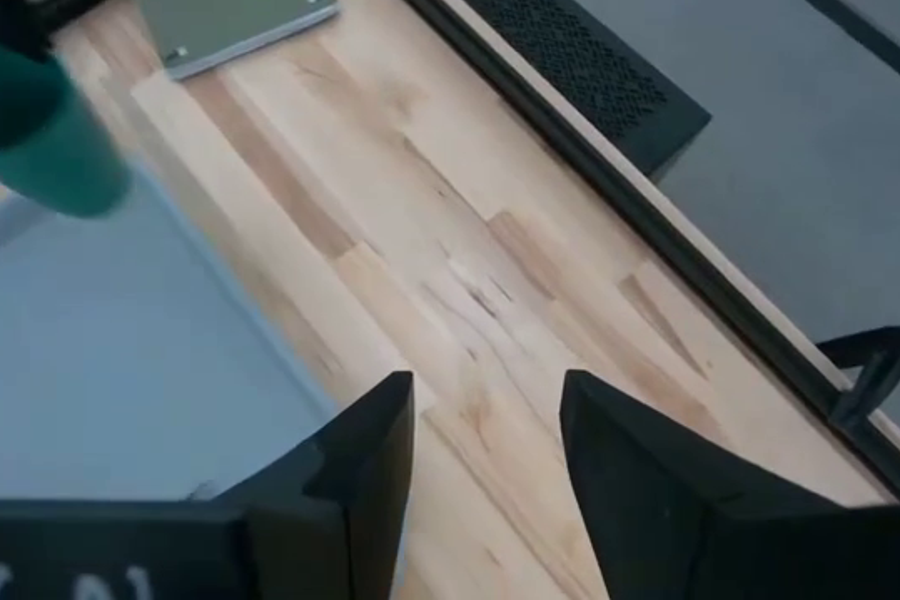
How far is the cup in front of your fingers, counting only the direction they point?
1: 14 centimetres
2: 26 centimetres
2
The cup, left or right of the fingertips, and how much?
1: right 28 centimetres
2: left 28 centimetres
2
